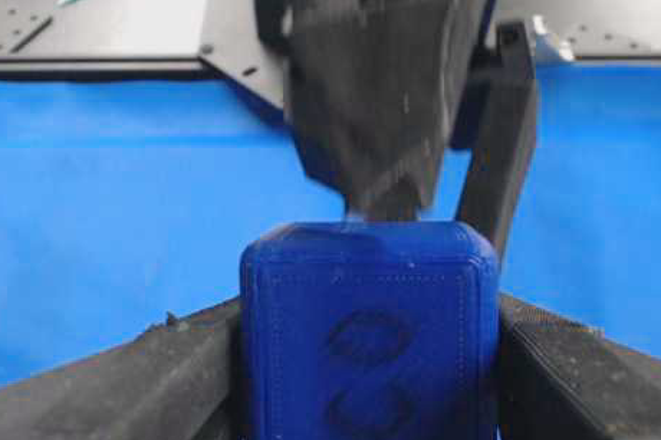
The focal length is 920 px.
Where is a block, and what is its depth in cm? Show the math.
Position in the image: (368, 358)
Endpoints: (242, 359), (495, 359)
Span in the image = 495 − 242 = 253 px
True span ≈ 3.6 cm
Depth = focal length × true span ÷ span in the image = 920 × 3.6 ÷ 253 = 13.1 cm
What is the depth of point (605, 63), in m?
0.604
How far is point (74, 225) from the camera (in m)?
0.548
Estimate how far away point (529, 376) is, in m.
0.129
